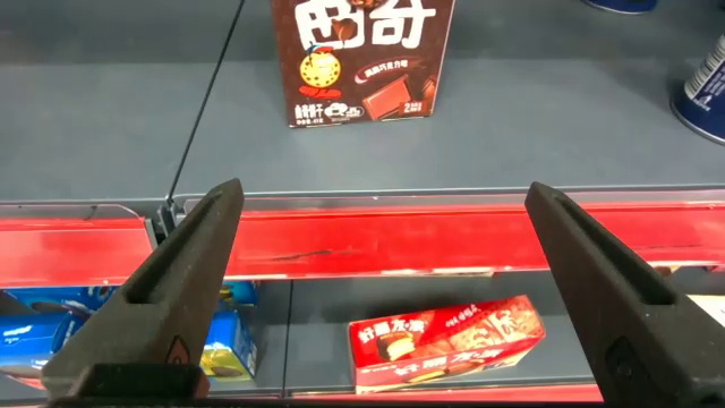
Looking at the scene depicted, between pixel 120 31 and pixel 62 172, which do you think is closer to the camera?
pixel 62 172

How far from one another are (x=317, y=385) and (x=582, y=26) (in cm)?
53.4

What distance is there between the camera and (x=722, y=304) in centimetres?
54.5

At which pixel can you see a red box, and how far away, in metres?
(446, 340), 0.462 metres

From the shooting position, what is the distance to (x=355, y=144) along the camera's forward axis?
0.231m

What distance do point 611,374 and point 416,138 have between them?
0.174 m

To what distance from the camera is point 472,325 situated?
18.59 inches

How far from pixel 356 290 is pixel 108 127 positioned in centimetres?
45.0

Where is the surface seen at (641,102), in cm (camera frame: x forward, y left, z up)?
(26.3, -20.2, 7.2)

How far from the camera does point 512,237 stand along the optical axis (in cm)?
21.7

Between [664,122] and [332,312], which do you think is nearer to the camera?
[664,122]

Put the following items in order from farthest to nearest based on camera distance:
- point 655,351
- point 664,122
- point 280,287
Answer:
point 280,287 > point 664,122 > point 655,351

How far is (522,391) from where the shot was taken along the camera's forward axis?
1.740ft

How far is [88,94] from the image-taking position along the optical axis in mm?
255

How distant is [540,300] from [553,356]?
0.282ft

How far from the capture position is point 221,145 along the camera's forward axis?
0.229m

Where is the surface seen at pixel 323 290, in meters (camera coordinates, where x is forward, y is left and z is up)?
(0.613, 0.062, -0.145)

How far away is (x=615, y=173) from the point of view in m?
0.222
